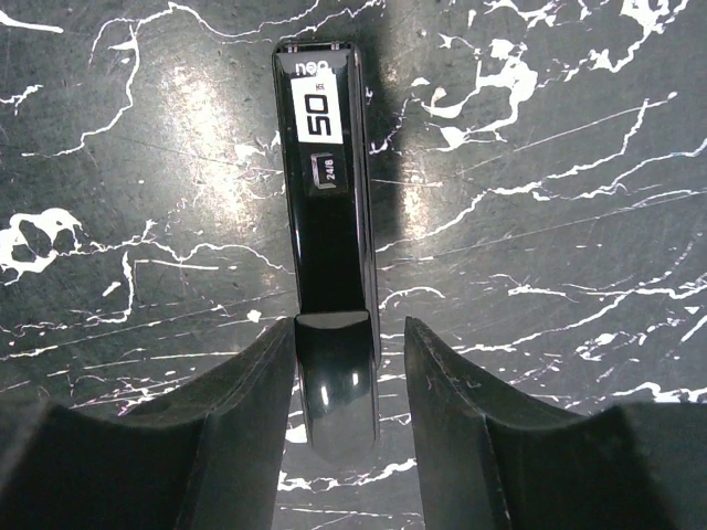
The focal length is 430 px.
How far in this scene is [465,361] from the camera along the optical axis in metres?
0.103

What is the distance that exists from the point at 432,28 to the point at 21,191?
6.78 inches

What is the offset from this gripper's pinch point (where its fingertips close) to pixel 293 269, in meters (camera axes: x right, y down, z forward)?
(-0.026, -0.019, 0.044)

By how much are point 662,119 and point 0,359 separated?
316mm

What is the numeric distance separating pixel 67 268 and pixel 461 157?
0.176 meters

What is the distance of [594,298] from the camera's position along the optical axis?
20.4 cm

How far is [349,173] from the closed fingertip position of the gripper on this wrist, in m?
0.052

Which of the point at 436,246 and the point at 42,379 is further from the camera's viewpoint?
the point at 42,379

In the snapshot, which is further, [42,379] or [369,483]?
[369,483]

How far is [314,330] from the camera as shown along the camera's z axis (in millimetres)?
143

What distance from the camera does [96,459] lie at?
0.041m

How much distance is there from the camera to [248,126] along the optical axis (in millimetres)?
164

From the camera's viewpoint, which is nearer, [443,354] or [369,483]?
[443,354]

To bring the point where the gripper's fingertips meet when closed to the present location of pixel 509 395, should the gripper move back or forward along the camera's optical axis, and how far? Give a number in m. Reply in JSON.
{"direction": "back", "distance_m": 0.067}

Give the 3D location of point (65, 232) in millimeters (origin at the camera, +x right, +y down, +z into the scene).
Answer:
(-122, -16, 182)

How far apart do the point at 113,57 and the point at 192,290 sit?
9.7 centimetres

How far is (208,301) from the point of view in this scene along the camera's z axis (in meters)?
0.200

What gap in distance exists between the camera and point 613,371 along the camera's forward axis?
0.225 m

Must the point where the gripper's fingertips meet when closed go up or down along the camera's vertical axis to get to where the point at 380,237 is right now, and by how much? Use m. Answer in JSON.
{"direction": "up", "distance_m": 0.033}

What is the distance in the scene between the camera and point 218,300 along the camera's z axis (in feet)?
0.654

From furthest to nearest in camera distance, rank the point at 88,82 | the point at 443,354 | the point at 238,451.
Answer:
the point at 88,82
the point at 443,354
the point at 238,451

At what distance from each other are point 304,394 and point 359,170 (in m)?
0.080

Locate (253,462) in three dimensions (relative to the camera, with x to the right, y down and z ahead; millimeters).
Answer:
(-21, 39, 88)

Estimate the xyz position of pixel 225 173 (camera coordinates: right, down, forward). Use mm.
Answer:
(-51, -38, 173)

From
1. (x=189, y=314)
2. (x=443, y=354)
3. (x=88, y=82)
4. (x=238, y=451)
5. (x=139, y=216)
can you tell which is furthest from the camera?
(x=189, y=314)

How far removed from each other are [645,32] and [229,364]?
0.587 feet

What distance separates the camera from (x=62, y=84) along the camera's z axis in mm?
156
